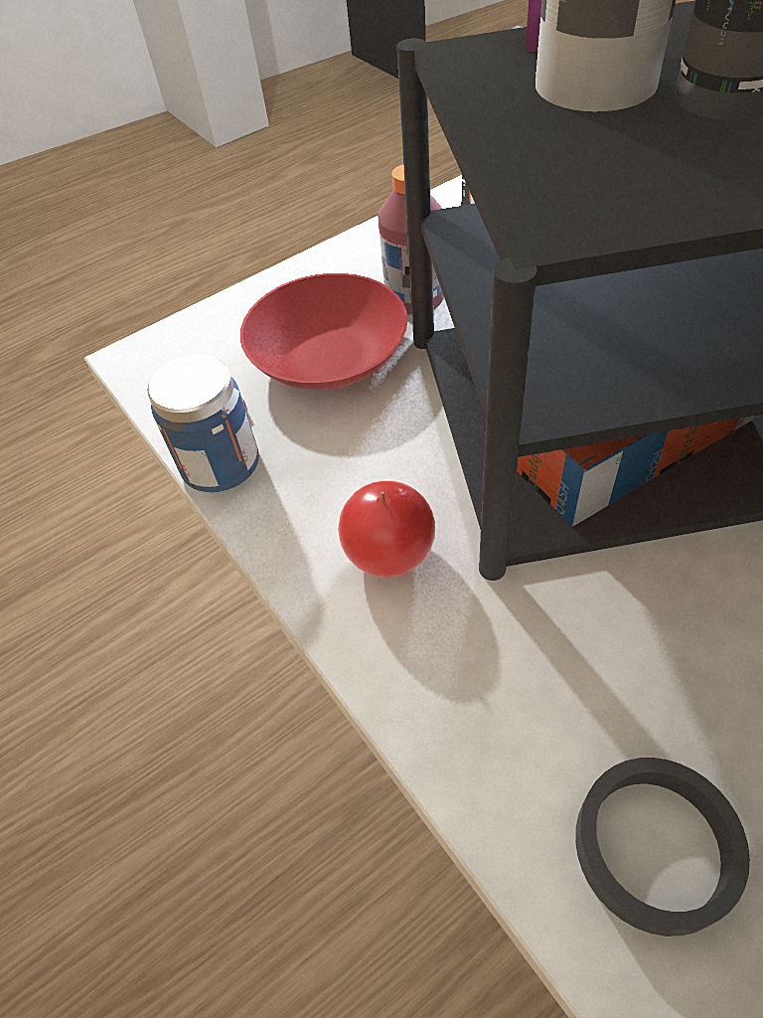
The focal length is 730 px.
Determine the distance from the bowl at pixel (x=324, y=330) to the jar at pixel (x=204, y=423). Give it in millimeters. Roughly 232 mm.
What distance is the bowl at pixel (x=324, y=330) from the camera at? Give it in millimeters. The camera is 759 mm from the bowl at pixel (x=324, y=330).
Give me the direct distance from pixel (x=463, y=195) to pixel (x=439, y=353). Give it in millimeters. It comes to 270 mm.
